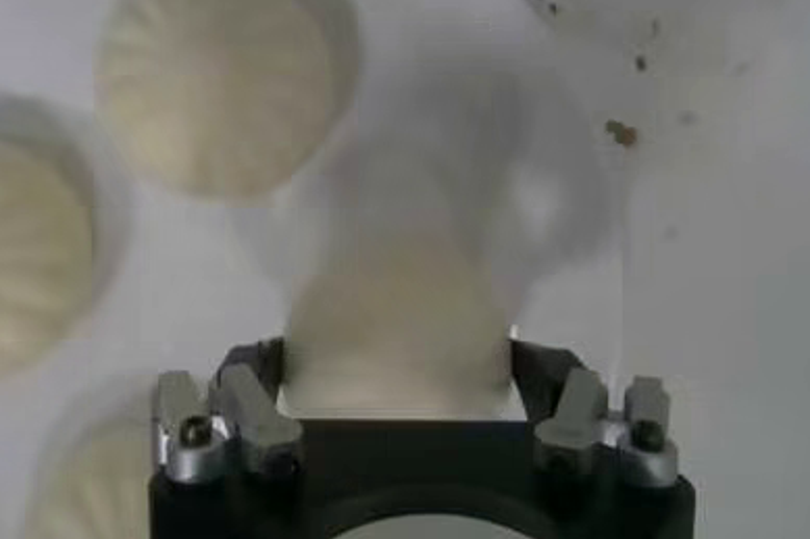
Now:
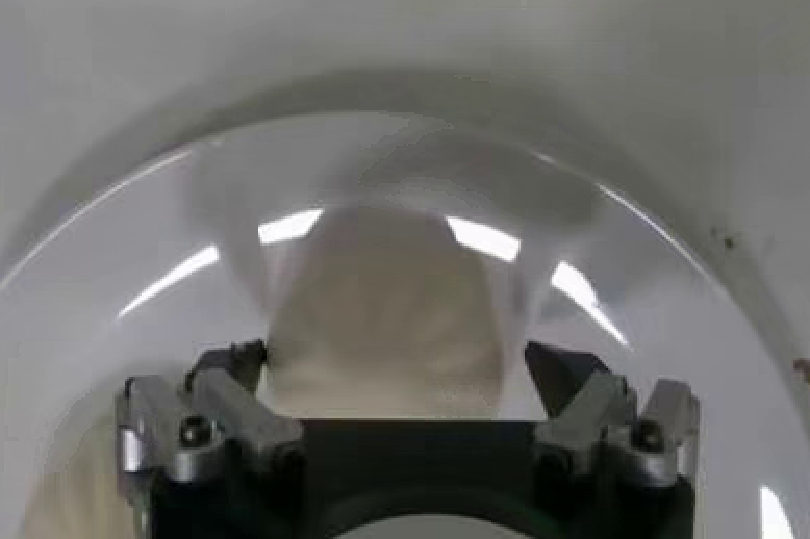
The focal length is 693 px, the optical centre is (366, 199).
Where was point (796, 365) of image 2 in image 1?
[609, 127]
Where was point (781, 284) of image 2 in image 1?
[600, 50]
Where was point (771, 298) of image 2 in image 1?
[590, 63]
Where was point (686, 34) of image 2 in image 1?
out of view
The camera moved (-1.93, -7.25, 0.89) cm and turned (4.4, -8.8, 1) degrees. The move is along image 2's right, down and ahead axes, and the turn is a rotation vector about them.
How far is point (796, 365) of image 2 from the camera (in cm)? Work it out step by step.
Match in image 1: (609, 127)
Lens distortion: small
Corrected for the turn = (609, 127) rotated by (-4.4, 8.8, -1) degrees = (734, 172)
Disparity in y = 172 − 365 = -193 px
Pixels from centre = 172 − 199 = -27 px
Depth = (focal length × move down − pixels from centre × move ahead) / disparity = (693 × (-7.25) − (-27) × 0.89) / (-193) = (-5024.25 − (-24.03)) / (-193) = -5000.22 / (-193) = 25.9 cm
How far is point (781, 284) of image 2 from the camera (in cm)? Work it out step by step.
Match in image 1: (600, 50)
Lens distortion: small
Corrected for the turn = (600, 50) rotated by (-4.4, 8.8, -1) degrees = (719, 92)
Disparity in y = 92 − 284 = -192 px
Pixels from centre = 92 − 199 = -107 px
Depth = (focal length × move down − pixels from centre × move ahead) / disparity = (693 × (-7.25) − (-107) × 0.89) / (-192) = (-5024.25 − (-95.23)) / (-192) = -4929.02 / (-192) = 25.7 cm
